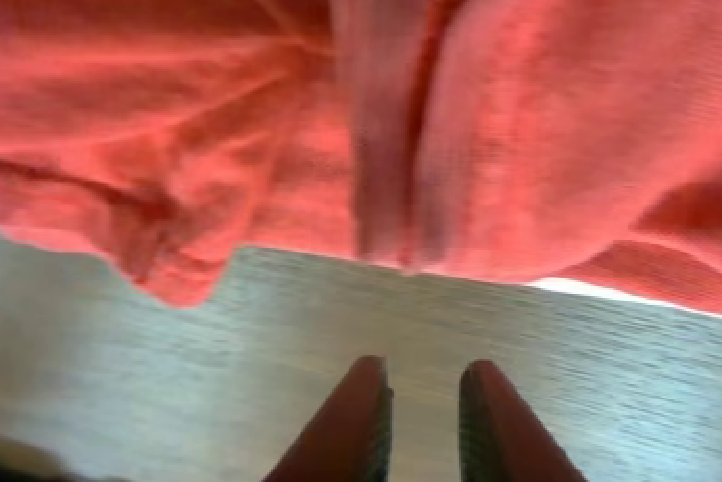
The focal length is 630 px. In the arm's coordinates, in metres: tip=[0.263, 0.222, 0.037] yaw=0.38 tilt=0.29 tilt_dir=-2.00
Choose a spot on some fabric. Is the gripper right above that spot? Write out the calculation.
Fabric: at (655, 39)
Spot straight below the gripper: (455, 255)
Error right in the picture ≈ 0.027 m
Error up in the picture ≈ 0.044 m
Picture right, in the arm's axes = (cos(yaw), sin(yaw)) = (cos(0.38), sin(0.38)) = (0.929, 0.371)
Picture up, in the arm's axes = (-sin(yaw), cos(yaw)) = (-0.371, 0.929)
Move = error right * picture right + error up * picture up = 0.027 * (0.929, 0.371) + 0.044 * (-0.371, 0.929) = (0.009, 0.051) m
New position = tip + move = (0.263, 0.222) + (0.009, 0.051) = (0.272, 0.273) m
Length of the move = sqrt(0.009^2 + 0.051^2) = 0.052 m
Lined up (within 0.02 m)? 0.052 >= 0.02, so no
